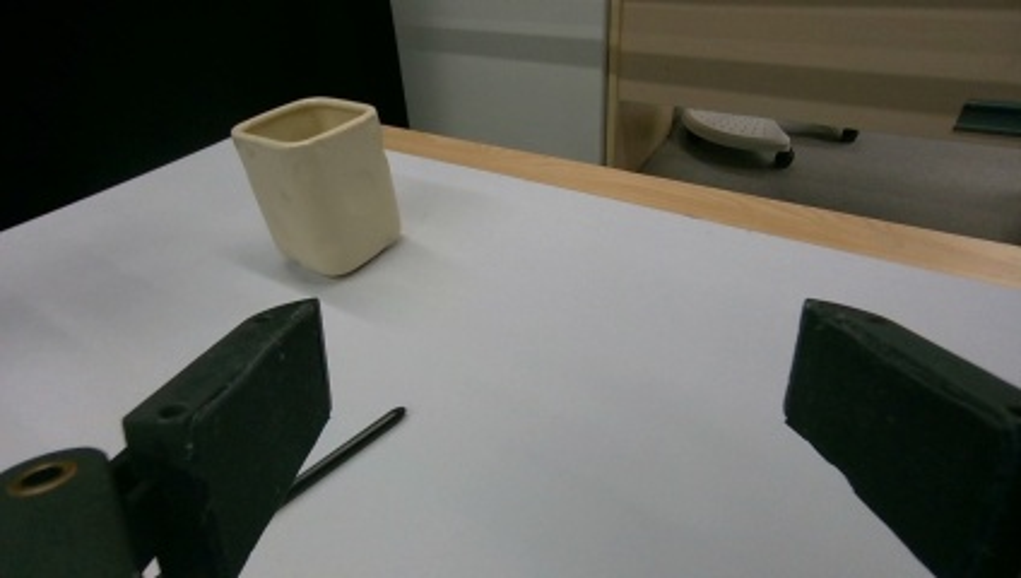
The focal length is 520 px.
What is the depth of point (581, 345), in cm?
31.7
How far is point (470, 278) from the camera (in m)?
0.378
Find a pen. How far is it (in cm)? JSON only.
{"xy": [343, 453], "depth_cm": 26.3}
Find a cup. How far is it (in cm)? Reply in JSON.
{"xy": [309, 143], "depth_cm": 32.1}
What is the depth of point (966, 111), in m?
1.097
